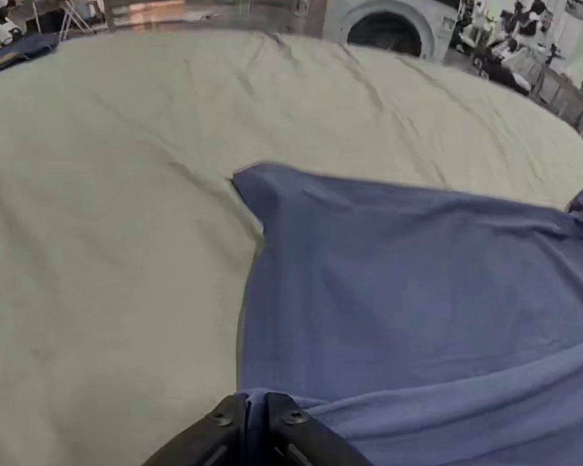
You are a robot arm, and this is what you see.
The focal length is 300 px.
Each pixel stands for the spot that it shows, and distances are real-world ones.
how far is it the point at 271,101 to the point at 440,263
25.4 centimetres
What's the camera's distance to the point at 303,441?
7.8 centimetres
Which is closer to where the photo was taken from, the point at 410,255 or the point at 344,171?
the point at 410,255
So how far away from us is the point at 440,263 in this picture?
21.4 centimetres
What distance separates the point at 271,101 from the camera?
33.8 centimetres
Straight-line distance, the point at 410,255 to the point at 444,80?
57.8 centimetres
